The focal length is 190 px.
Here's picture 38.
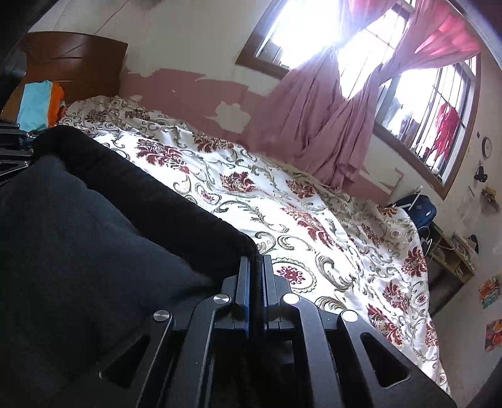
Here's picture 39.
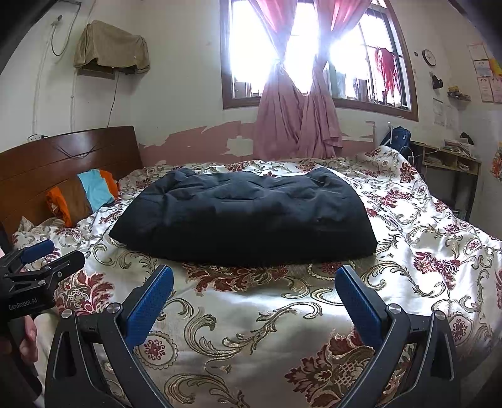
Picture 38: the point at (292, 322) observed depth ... 0.069 meters
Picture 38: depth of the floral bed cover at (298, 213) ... 0.473 meters
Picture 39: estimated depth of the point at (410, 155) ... 0.971 meters
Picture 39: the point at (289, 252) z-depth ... 0.302 meters
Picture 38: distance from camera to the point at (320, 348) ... 0.050 meters
